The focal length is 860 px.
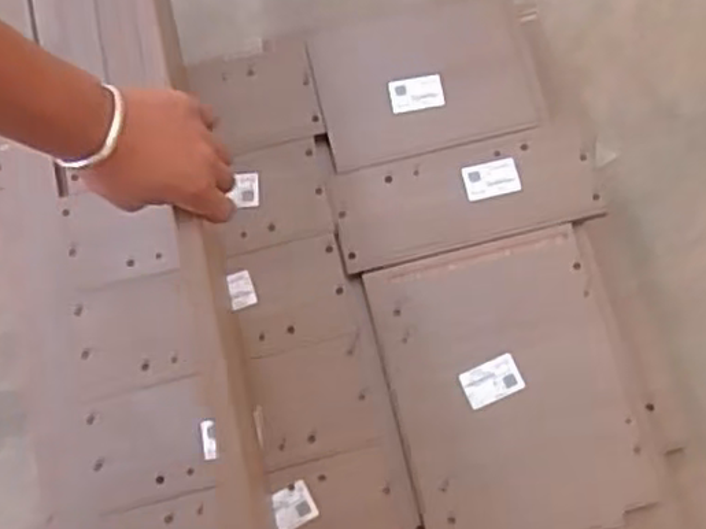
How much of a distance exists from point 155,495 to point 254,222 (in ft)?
1.006

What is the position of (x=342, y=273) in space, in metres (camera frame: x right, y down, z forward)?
(-0.010, 0.011, 0.943)

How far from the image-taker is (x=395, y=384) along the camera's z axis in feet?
2.948

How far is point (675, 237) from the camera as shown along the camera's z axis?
1.195m

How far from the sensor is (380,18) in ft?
3.524

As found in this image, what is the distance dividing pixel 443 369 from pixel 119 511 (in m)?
0.355

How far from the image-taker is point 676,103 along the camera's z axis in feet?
3.957

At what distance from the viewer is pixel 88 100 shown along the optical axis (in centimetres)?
54.9

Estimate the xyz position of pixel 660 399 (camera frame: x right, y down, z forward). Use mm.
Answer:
(361, 159, 972)

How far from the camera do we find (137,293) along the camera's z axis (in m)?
0.948

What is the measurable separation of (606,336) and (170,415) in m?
0.465

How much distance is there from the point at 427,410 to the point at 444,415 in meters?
0.019

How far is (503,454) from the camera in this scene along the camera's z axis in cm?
86.0

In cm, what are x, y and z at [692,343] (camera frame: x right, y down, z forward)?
(48.1, 11.2, 117.0)

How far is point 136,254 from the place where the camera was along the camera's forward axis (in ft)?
3.130

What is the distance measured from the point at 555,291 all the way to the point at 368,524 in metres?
0.311

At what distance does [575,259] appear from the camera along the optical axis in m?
0.916

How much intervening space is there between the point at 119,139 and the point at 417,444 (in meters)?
0.450
